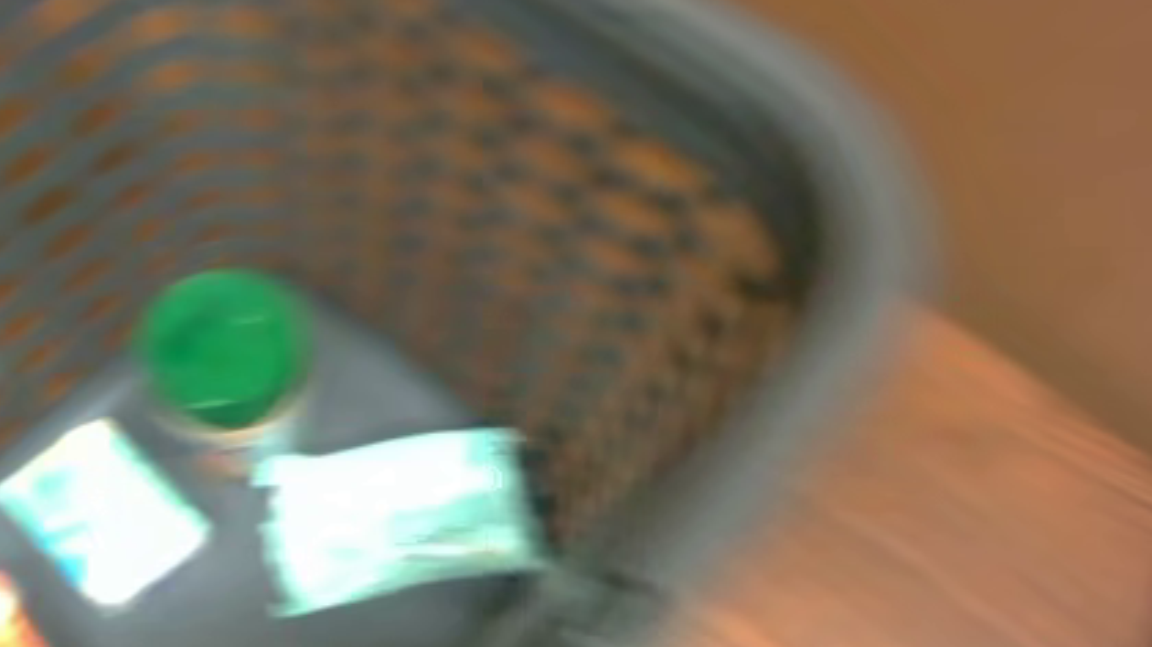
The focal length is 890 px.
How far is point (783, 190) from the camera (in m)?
0.24
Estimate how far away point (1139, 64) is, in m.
0.42
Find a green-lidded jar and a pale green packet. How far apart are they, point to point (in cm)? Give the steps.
Green-lidded jar: pixel (223, 330), depth ≈ 37.7 cm
Pale green packet: pixel (401, 514), depth ≈ 41.1 cm
Offset in the image plane ≈ 10.8 cm
Depth offset = 41.1 - 37.7 = 3.4 cm
Total distance = sqrt(offset in the image plane^2 + depth offset^2) = sqrt(10.8^2 + 3.4^2) = 11.3 cm
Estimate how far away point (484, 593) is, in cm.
41.8
